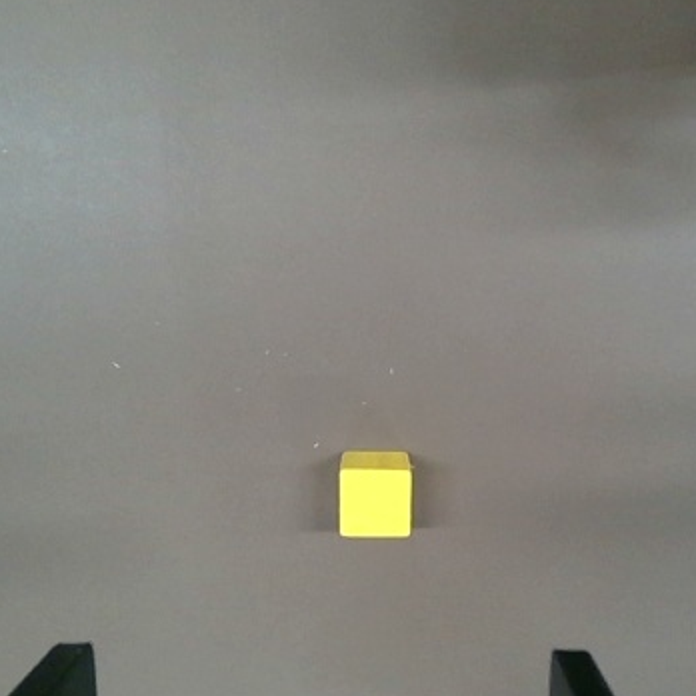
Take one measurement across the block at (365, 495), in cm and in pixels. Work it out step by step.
Physical size ≈ 5.1 cm
Edges: (339, 495), (413, 495)
Apparent size = 413 - 339 = 74 px
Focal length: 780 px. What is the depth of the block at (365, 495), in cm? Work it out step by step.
Distance = focal length * physical size / apparent size = 780 * 5.1 / 74 = 53.8 cm
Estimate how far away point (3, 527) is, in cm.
58.6
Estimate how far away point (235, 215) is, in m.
0.54
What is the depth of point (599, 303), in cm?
55.6
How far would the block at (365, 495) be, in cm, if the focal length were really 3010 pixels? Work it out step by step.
Distance = focal length * physical size / apparent size = 3010 * 5.1 / 74 = 207.4 cm
